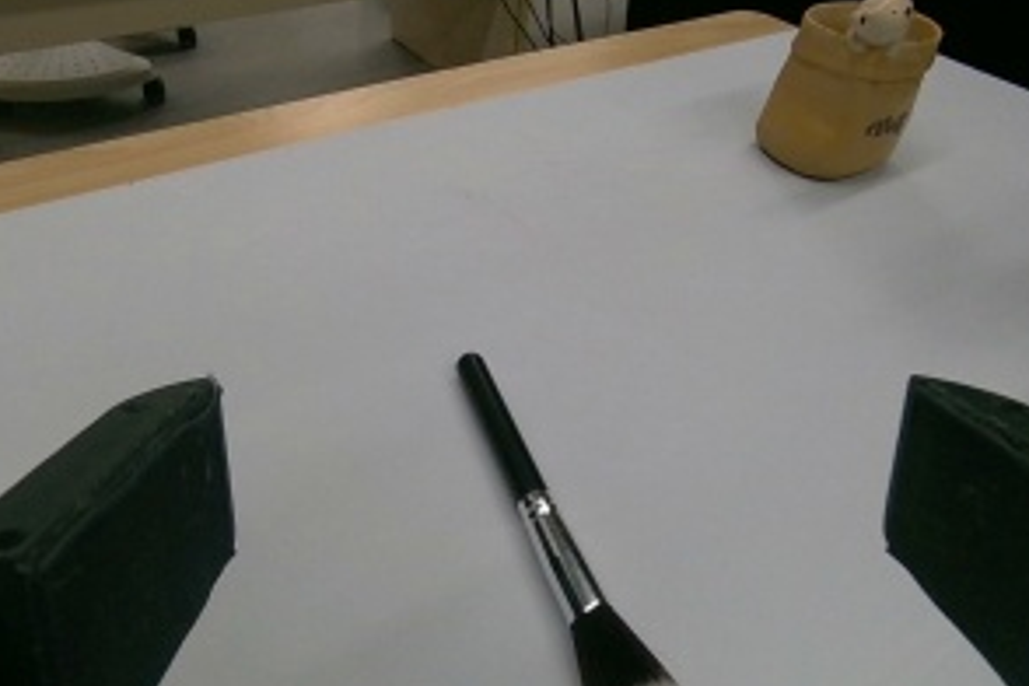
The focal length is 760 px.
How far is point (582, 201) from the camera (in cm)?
41.2
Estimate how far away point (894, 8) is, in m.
0.370
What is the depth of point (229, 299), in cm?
33.7
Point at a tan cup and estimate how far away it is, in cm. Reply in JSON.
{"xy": [838, 110], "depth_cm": 41.3}
